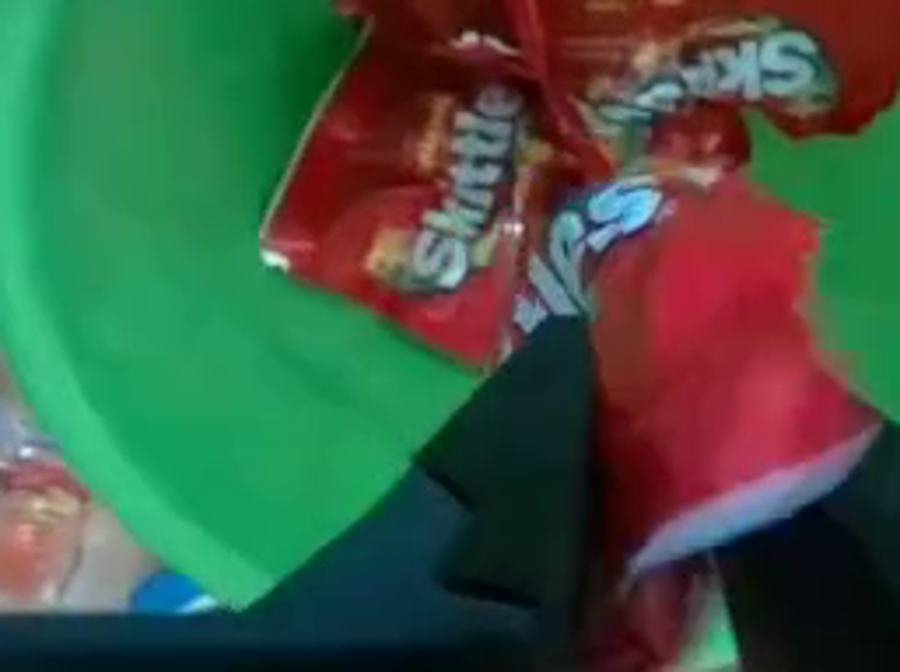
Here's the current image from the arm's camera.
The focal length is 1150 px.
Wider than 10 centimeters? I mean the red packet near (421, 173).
No
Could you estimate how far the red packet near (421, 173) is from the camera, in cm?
23.6 centimeters
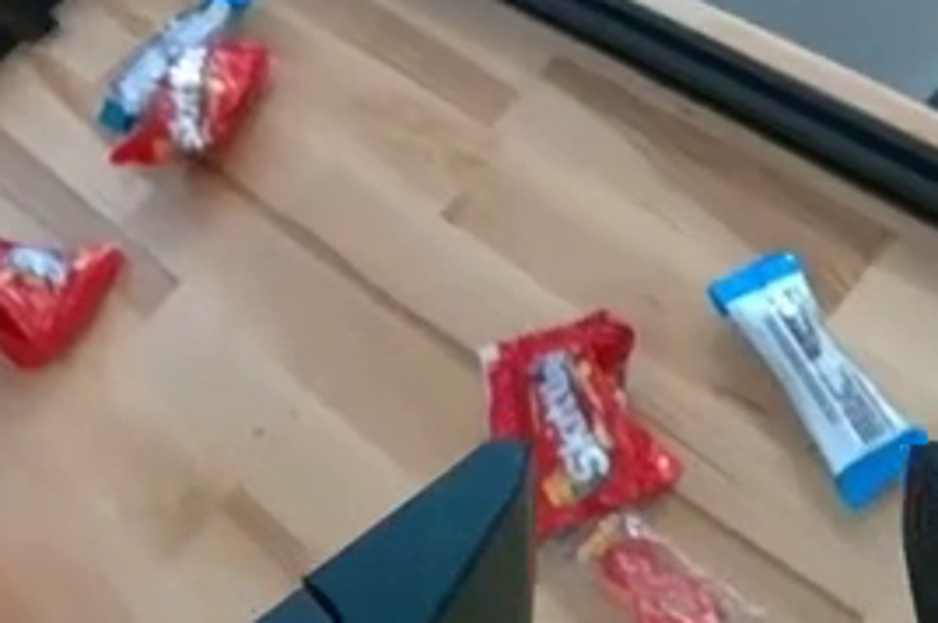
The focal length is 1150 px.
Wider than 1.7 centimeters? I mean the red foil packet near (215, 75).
Yes
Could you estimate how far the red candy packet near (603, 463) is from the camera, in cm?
38.4 centimeters
